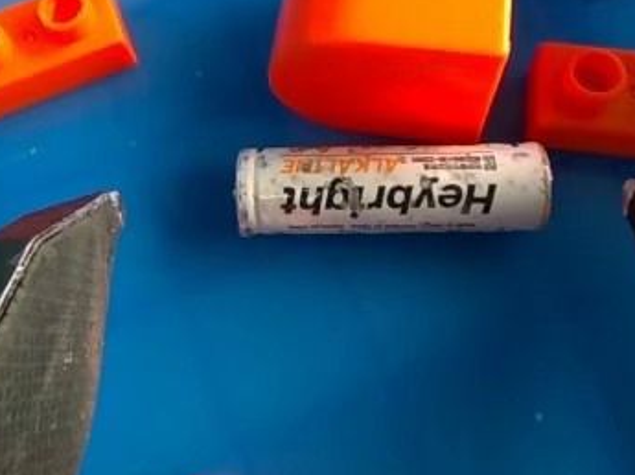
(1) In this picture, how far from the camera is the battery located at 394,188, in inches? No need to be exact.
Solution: approximately 4 in
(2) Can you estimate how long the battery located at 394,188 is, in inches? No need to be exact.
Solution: approximately 2 in
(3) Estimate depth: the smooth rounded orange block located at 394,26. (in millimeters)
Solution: approximately 97 mm
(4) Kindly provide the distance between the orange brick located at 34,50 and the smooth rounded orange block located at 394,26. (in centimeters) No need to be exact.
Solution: approximately 7 cm
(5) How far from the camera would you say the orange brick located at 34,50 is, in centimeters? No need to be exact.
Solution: approximately 13 cm
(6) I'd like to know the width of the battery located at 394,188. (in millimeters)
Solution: approximately 13 mm
